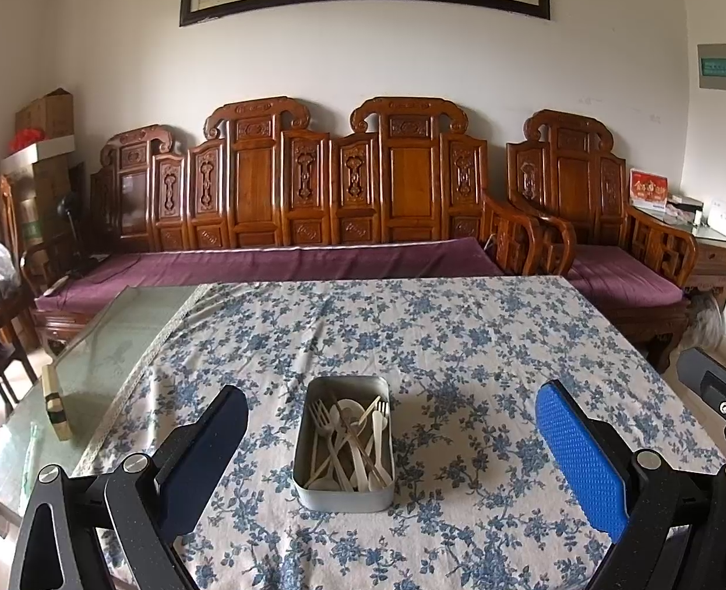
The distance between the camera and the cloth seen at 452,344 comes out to 27.4 in.
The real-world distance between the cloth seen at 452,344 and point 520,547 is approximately 17.0 in.
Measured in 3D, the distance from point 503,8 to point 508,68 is 12.5 in.
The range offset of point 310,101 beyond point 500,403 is 35.5 in.
